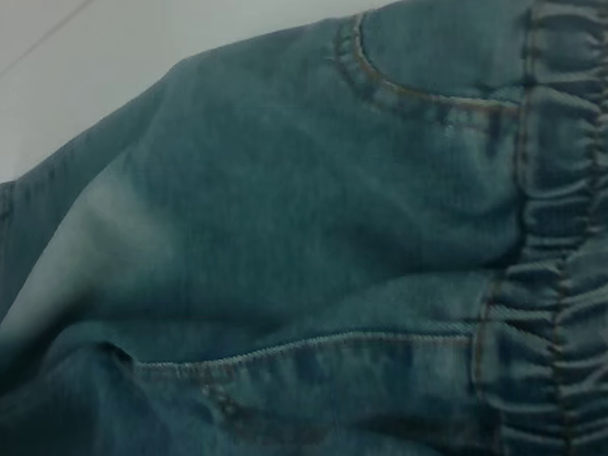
viewer distance to point 598,218: 27.5 cm
point 513,120 ↔ the waistband seen at 598,289 distance: 6.0 cm
depth of the waistband seen at 598,289: 26.8 cm
closest between point 513,120 and point 162,249: point 513,120
lens-to-point 426,157 distance: 31.6 cm
camera depth of point 3,62: 69.1 cm
